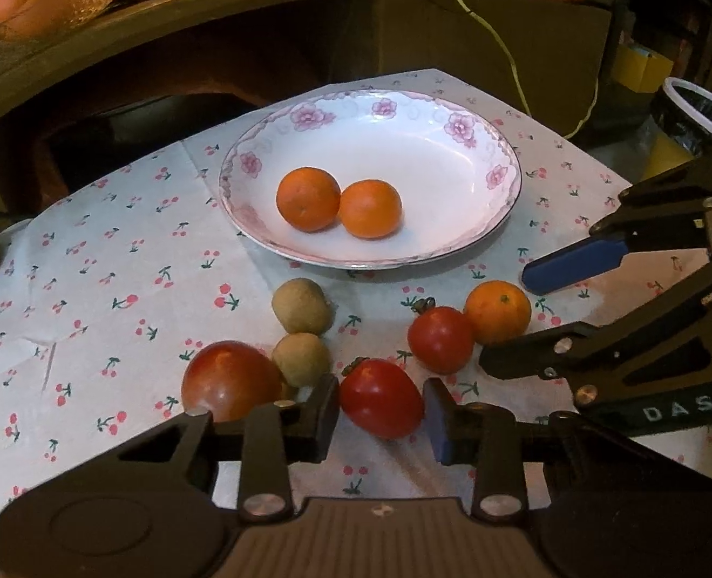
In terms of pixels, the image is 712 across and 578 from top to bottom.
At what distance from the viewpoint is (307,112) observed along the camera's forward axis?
11.19 inches

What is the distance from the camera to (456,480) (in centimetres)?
14.9

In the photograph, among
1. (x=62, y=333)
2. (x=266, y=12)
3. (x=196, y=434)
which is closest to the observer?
(x=196, y=434)

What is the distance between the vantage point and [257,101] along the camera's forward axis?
0.367 meters

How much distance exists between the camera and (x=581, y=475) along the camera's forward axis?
0.201ft

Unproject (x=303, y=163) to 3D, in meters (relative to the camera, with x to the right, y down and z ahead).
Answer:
(-0.038, -0.088, 0.273)

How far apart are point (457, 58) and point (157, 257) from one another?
0.389 metres

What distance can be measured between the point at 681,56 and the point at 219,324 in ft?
4.330

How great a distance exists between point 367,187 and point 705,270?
16.5 cm

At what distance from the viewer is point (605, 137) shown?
2.601 ft

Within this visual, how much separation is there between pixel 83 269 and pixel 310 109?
203 mm

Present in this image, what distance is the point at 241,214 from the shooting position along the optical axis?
212 mm

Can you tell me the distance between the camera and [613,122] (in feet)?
2.459

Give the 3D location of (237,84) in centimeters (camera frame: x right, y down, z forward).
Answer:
(-12.1, -20.3, 35.2)

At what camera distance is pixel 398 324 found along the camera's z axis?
7.85 inches

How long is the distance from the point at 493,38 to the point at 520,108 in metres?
0.125

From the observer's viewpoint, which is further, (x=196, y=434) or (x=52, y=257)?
(x=52, y=257)

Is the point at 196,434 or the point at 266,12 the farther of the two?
the point at 266,12

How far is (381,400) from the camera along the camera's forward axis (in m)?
0.144

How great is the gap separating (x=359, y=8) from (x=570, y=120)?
0.408 metres

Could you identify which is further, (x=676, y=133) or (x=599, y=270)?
(x=676, y=133)

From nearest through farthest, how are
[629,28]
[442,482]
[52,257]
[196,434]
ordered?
[196,434] → [442,482] → [52,257] → [629,28]

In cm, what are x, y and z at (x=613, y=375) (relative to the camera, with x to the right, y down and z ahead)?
(7.1, 2.4, 9.3)
